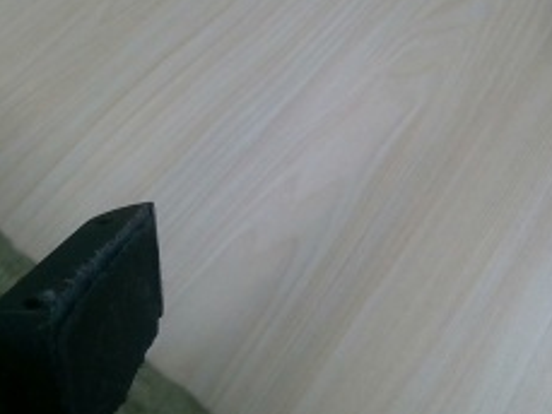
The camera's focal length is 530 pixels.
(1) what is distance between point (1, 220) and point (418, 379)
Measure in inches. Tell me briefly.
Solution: That's roughly 9.1 in.
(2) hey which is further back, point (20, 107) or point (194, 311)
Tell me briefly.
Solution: Point (20, 107) is further away.
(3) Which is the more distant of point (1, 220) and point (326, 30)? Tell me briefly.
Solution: Point (326, 30) is further.
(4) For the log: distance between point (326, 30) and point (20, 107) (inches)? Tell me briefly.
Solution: They're about 7.5 in apart.
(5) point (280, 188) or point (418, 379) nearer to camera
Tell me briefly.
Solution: point (418, 379)
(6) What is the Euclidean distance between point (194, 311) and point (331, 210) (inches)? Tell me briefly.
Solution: The distance is about 3.5 in.
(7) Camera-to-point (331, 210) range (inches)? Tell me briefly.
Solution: Close to 11.1 in.
